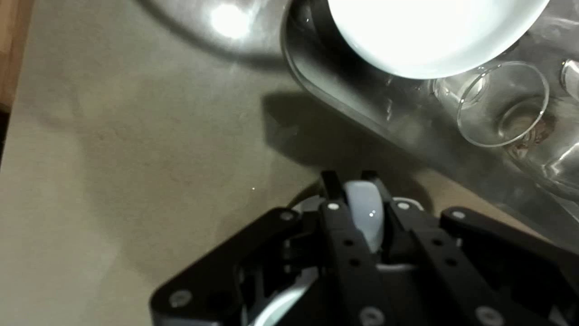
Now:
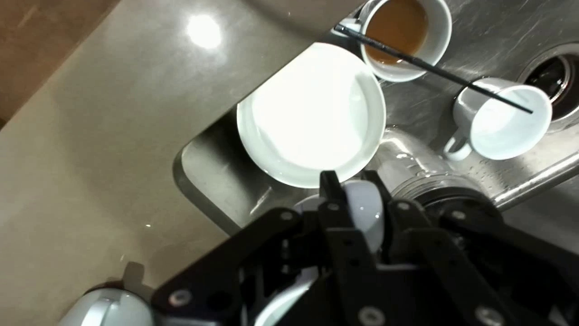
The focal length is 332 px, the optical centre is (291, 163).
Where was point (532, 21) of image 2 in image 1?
out of view
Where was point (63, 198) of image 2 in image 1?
[139, 161]
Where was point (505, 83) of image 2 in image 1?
out of view
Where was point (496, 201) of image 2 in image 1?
out of view
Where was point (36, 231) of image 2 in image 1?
[122, 222]
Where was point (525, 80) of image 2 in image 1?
out of view
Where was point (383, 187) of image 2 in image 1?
on the gripper
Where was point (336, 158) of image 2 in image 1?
[493, 12]
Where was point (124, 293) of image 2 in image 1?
hidden
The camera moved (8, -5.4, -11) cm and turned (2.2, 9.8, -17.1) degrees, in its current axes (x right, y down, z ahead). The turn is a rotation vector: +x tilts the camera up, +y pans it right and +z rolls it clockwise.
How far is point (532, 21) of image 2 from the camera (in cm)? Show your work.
Match in image 1: out of view, so can't triangulate
Depth ≈ 39.5 cm
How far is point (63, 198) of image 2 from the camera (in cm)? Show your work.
Match in image 1: (139, 161)
Lens distortion: small
Without the rotation = (139, 161) rotated by (-2.2, -9.8, 17.1) degrees = (71, 116)
Disparity in y = 116 - 198 = -82 px
Pixels from centre = 116 - 163 = -47 px
Depth = (focal length · move down - pixels from centre · move ahead) / disparity = (332 · (-5.4) - (-47) · (-11)) / (-82) = (-1792.8 - 517) / (-82) = -2309.8 / (-82) = 28.2 cm
